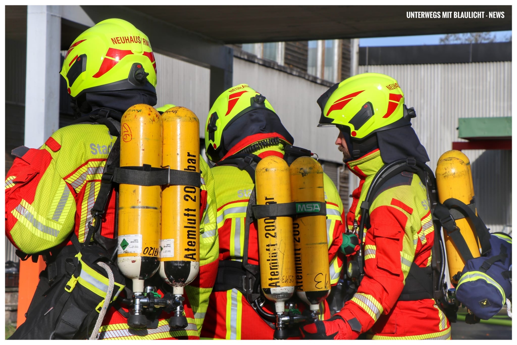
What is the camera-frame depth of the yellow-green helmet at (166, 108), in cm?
399.6
